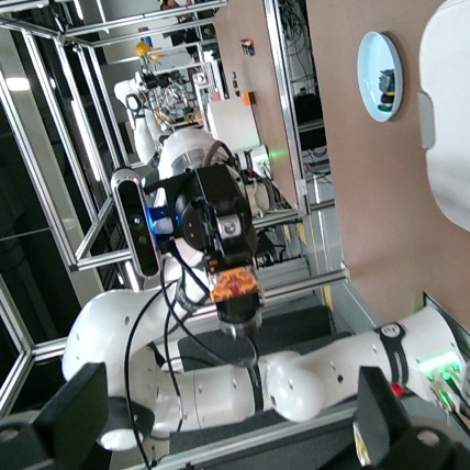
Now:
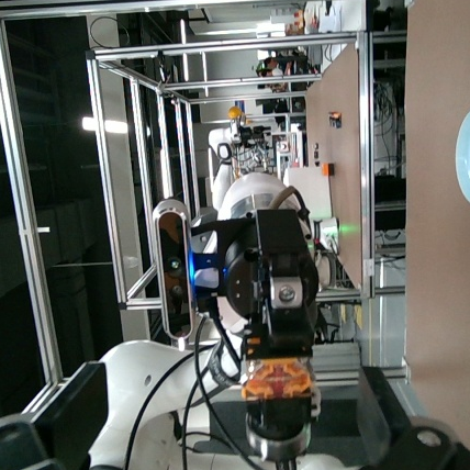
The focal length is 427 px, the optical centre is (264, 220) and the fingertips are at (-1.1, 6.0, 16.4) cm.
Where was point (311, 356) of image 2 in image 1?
[254, 270]
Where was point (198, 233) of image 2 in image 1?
[149, 192]
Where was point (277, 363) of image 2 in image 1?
[231, 273]
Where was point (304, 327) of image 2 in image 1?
[245, 247]
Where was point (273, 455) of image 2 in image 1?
[240, 334]
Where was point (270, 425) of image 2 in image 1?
[234, 315]
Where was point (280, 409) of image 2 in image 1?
[239, 303]
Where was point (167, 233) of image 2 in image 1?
[126, 197]
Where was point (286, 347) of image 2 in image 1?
[235, 262]
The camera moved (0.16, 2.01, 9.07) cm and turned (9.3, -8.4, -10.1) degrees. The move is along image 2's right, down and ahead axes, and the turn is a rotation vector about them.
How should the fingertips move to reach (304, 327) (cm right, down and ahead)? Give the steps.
Same point in image 1: (245, 247)
Lens distortion: small
Corrected for the turn = (245, 247) rotated by (-9.3, 8.4, 10.1) degrees = (297, 320)
Shift in x = 297 - 304 = -7 px, too small to triangulate
Depth by eye ≈ 21.5 cm
Right of the camera = (x - centre x) · depth / focal length = (304 - 264) · 21.5 / 427 = 2.0 cm
Down from the camera = (y - centre y) · depth / focal length = (327 - 220) · 21.5 / 427 = 5.4 cm
Offset = (right, down, depth) - fingertips = (2.0, 5.4, 21.5) - (-1.1, 6.0, 16.4) = (3.1, -0.6, 5.1) cm
If I closed now, would that point be between the fingertips? no
